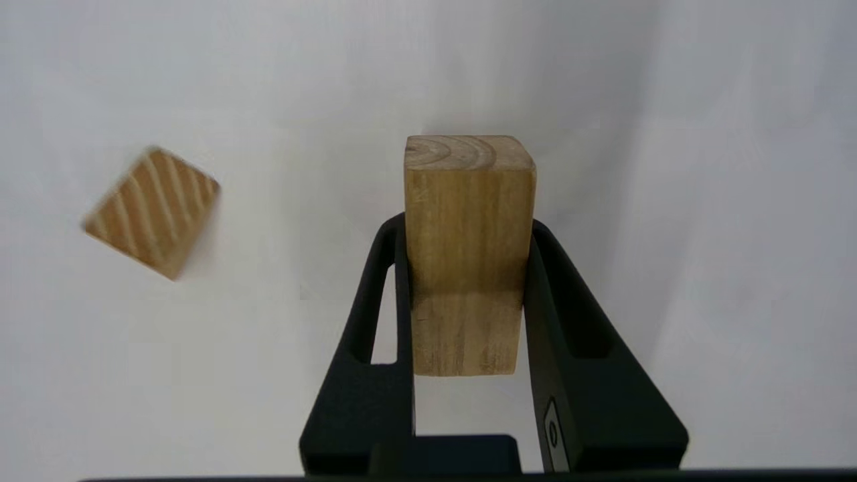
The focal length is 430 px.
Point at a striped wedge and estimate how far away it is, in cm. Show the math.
Pixel: (150, 212)
Edge pixels: (128, 255), (181, 159)
Apparent size = sqrt((181 - 128)**2 + (255 - 159)**2) = 110 px
Actual size ~ 3.6 cm
Depth = focal length * actual size / apparent size = 430 * 3.6 / 110 = 14.1 cm
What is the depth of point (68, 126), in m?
0.143
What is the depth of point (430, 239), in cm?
10.3
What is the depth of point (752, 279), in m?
0.156
